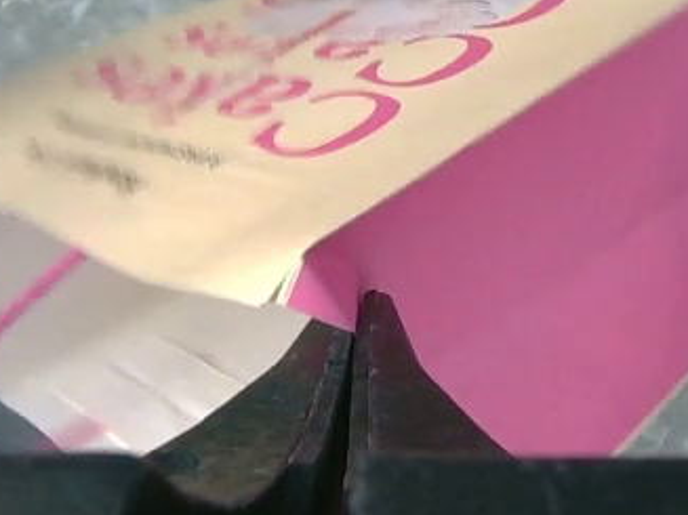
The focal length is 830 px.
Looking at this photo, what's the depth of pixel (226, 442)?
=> 83 mm
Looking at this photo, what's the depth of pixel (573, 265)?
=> 193 mm
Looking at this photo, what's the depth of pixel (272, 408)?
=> 93 mm
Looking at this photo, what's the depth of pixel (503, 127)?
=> 163 mm
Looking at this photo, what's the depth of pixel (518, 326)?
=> 184 mm
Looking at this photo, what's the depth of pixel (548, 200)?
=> 179 mm
